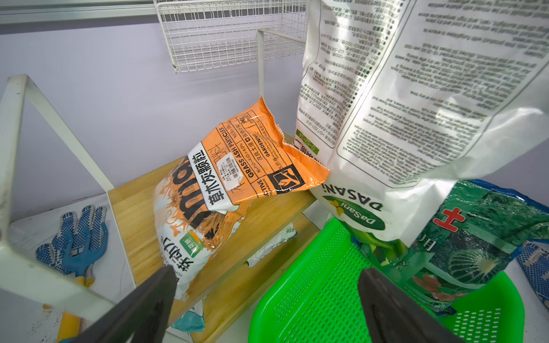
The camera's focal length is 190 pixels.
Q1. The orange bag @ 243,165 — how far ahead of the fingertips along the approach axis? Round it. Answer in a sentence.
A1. The approach depth from the fingertips to the orange bag is about 12 cm.

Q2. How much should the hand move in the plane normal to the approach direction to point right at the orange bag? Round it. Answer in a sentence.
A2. Lining the jaws up with the orange bag requires a translation of 3 cm left and 0 cm up.

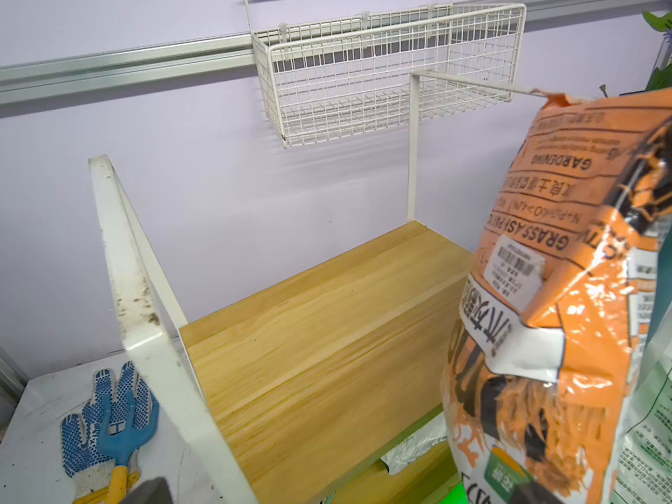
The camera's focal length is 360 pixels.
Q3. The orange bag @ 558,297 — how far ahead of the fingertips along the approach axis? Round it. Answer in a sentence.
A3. The approach depth from the fingertips to the orange bag is about 4 cm.

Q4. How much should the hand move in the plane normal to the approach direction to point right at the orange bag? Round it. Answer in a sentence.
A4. Lining the jaws up with the orange bag requires a translation of 7 cm right and 4 cm up.

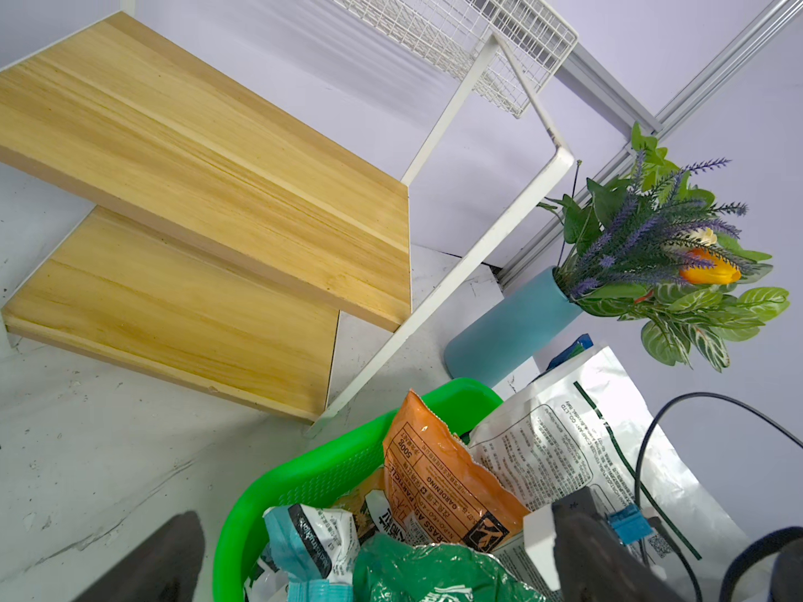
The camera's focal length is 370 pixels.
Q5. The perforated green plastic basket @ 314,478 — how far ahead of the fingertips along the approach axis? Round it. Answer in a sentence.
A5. The approach depth from the fingertips to the perforated green plastic basket is about 16 cm.

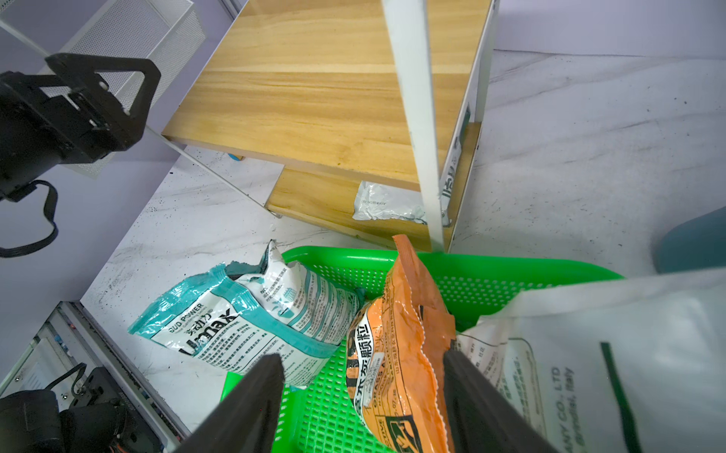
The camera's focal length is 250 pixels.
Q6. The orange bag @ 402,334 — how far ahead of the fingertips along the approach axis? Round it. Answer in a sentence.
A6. The approach depth from the fingertips to the orange bag @ 402,334 is about 7 cm.

